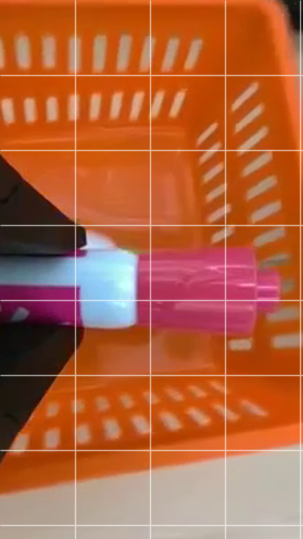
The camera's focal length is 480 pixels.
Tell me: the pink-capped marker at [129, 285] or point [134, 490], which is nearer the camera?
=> the pink-capped marker at [129, 285]
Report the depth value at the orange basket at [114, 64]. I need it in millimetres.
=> approx. 137 millimeters
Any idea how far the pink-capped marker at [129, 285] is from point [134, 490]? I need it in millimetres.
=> approx. 87 millimeters
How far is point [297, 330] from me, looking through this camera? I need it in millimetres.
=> approx. 123 millimeters
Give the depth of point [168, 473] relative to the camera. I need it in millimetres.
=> approx. 153 millimeters
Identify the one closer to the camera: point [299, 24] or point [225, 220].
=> point [225, 220]
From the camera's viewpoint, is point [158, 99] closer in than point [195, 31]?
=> no
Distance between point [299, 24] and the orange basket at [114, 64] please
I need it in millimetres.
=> approx. 95 millimeters
